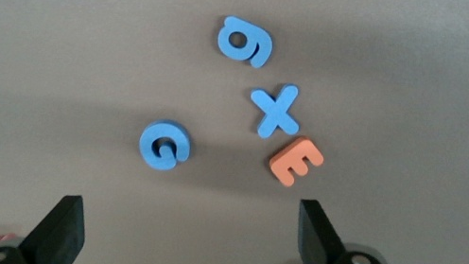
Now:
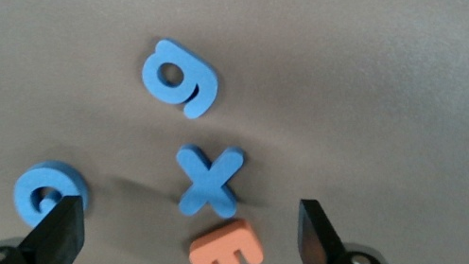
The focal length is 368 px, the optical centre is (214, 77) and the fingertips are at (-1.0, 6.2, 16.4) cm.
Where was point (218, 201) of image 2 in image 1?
[285, 123]
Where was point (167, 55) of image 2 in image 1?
[234, 26]
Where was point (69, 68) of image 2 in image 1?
[164, 49]
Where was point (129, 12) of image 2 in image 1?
[200, 2]
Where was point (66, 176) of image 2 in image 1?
[174, 126]
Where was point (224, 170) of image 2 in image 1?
[286, 100]
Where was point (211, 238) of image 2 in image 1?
[284, 152]
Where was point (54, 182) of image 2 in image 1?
[167, 132]
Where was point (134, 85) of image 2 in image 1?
[213, 52]
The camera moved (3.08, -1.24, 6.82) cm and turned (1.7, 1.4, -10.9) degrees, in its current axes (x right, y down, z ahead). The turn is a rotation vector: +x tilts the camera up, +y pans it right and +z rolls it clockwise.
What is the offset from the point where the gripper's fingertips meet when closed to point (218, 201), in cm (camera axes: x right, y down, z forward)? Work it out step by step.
Match in image 1: (285, 123)
Lens distortion: small
Without the rotation = (285, 123) rotated by (-1.7, -1.4, 10.9) degrees = (265, 146)
Disparity in y = 146 - 201 = -55 px
Pixels from centre = 146 - 77 = 69 px
Depth = (focal length * move down - pixels from centre * move ahead) / disparity = (368 * (-1.24) - 69 * 6.82) / (-55) = (-456.32 - 470.58) / (-55) = -926.9 / (-55) = 16.9 cm
Right of the camera = (x - centre x) * depth / focal length = (218 - 214) * 16.9 / 368 = 0.2 cm
Down from the camera = (y - centre y) * depth / focal length = (201 - 77) * 16.9 / 368 = 5.7 cm
Offset = (right, down, depth) - fingertips = (0.2, 5.7, 16.9) - (-1.0, 6.2, 16.4) = (1.2, -0.5, 0.5) cm
Is that point where the fingertips would close? maybe
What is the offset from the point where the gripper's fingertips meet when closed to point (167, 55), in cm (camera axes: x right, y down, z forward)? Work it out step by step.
Match in image 1: (234, 26)
Lens distortion: small
Without the rotation = (234, 26) rotated by (-1.7, -1.4, 10.9) degrees = (233, 41)
Disparity in x = 233 - 167 = 66 px
Pixels from centre = 233 - 214 = 19 px
Depth = (focal length * move right - pixels from centre * move ahead) / disparity = (368 * 3.08 - 19 * 6.82) / 66 = (1133.44 - 129.58) / 66 = 1003.86 / 66 = 15.2 cm
Right of the camera = (x - centre x) * depth / focal length = (167 - 214) * 15.2 / 368 = -1.9 cm
Down from the camera = (y - centre y) * depth / focal length = (55 - 77) * 15.2 / 368 = -0.9 cm
Offset = (right, down, depth) - fingertips = (-1.9, -0.9, 15.2) - (-1.0, 6.2, 16.4) = (-0.9, -7.1, -1.2) cm
Is that point where the fingertips would close? no
